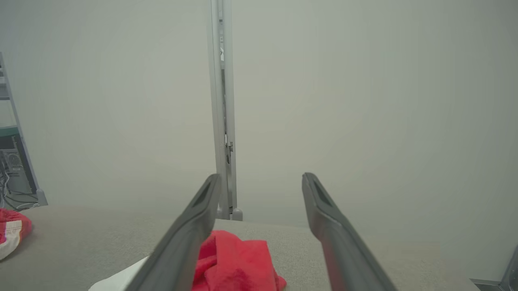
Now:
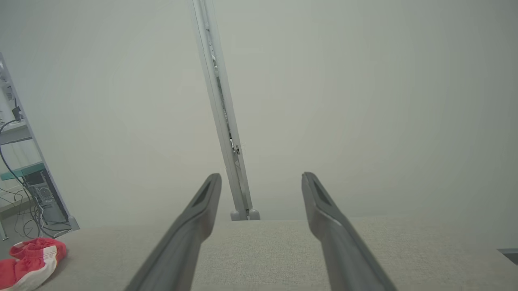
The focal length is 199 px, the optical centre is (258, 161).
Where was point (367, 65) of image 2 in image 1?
[372, 85]
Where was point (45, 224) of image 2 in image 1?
[8, 194]
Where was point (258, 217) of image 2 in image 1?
[241, 217]
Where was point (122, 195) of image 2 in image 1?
[99, 174]
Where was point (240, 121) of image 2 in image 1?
[238, 118]
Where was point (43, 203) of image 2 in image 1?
[10, 170]
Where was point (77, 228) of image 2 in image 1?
[45, 203]
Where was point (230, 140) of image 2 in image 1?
[225, 135]
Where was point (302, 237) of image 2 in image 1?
[289, 245]
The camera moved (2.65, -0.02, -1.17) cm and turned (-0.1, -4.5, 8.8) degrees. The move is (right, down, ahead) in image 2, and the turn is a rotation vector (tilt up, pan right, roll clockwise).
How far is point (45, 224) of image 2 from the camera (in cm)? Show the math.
Match in image 1: (8, 194)
Lens distortion: too large to triangulate
Depth by eye ≈ 132.8 cm
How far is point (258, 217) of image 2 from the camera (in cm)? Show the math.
Match in image 1: (241, 217)
Lens distortion: small
Corrected for the turn = (241, 217) rotated by (0.1, 4.5, -8.8) degrees = (265, 217)
Parallax in x = 265 − 258 = 7 px, too small to triangulate
Depth by eye ≈ 77.1 cm
